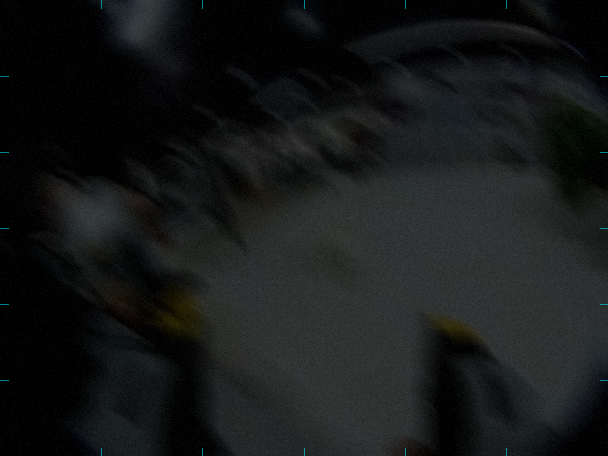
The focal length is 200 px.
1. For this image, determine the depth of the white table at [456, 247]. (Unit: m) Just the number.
0.329
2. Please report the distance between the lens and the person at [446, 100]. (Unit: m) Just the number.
1.469
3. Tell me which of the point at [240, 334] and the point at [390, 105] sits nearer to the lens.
point at [240, 334]
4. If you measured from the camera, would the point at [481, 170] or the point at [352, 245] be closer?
point at [352, 245]
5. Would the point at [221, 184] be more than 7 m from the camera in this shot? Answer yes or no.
no
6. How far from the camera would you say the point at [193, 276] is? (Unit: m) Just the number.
0.551
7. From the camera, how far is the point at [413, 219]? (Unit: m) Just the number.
0.491
